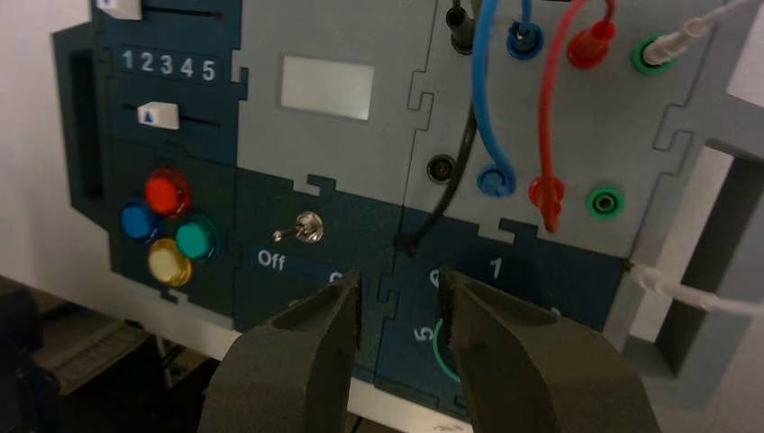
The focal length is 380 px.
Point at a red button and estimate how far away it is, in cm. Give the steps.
Pixel: (168, 198)
Endpoints: (167, 169), (167, 216)
Apparent size = 216 − 169 = 47 px
Real size ≈ 2.8 cm
Distance from the camera = focal length × real size / apparent size = 380 × 2.8 / 47 = 22.6 cm
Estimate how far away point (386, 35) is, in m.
0.169
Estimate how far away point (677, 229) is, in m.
0.170
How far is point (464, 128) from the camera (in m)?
0.166
